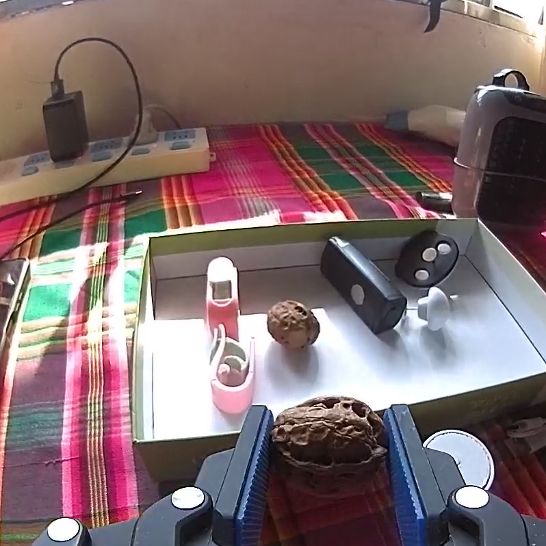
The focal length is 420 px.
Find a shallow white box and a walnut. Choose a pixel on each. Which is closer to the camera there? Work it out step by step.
Shallow white box: at (504, 352), depth ≈ 25.3 cm
Walnut: at (291, 324), depth ≈ 22.0 cm
Compare the depths: 22.0 < 25.3
Answer: walnut
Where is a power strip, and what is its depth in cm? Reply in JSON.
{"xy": [181, 152], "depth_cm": 37.9}
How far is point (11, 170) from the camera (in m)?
0.341
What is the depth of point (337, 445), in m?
0.102
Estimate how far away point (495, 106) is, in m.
0.291
